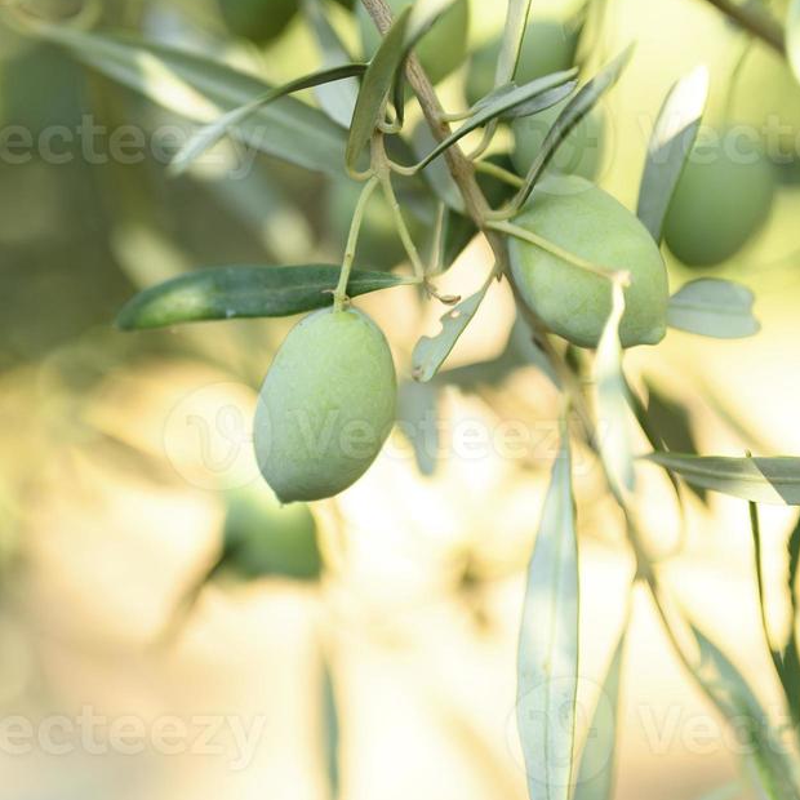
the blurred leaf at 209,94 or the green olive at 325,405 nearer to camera The green olive.
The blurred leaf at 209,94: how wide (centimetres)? Approx. 0.8 cm.
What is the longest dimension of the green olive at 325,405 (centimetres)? Approx. 2.1 cm.
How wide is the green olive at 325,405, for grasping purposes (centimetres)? Approx. 1.4 cm.
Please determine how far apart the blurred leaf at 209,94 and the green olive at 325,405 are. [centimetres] Approx. 6.9 cm.
